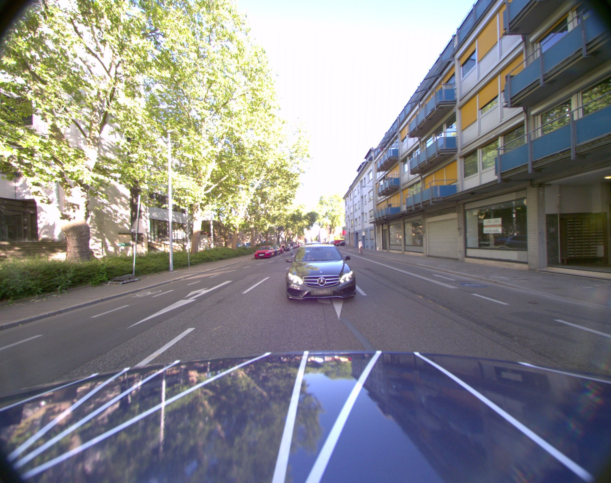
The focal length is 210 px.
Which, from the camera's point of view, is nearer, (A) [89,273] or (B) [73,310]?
(B) [73,310]

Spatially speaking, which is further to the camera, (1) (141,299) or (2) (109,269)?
(2) (109,269)

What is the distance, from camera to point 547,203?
8089 mm

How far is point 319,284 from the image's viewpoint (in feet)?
16.6

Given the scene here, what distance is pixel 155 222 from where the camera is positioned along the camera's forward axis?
3092cm

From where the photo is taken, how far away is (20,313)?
5.95 meters

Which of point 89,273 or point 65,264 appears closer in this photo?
point 65,264

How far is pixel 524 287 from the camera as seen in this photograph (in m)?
6.85

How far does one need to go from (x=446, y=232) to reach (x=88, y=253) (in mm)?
18978

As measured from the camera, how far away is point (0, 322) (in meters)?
5.29

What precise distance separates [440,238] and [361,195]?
24203 millimetres

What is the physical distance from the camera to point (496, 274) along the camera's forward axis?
8.88m

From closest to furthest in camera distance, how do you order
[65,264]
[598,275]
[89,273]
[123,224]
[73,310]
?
[73,310] < [598,275] < [65,264] < [89,273] < [123,224]

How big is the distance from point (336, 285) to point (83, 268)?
10.1 metres

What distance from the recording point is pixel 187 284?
32.9 feet

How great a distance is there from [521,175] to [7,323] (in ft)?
50.2

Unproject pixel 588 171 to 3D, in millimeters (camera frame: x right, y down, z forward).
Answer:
(8663, -2223, 6584)

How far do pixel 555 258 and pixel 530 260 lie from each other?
2.33 ft

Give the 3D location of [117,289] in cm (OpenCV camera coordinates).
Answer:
(-773, 187, 876)

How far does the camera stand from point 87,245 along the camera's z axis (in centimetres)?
910

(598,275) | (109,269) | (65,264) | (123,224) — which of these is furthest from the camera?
(123,224)

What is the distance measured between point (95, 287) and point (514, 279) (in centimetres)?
1607

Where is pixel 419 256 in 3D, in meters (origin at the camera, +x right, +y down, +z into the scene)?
(9.19, 1.06, 17.47)
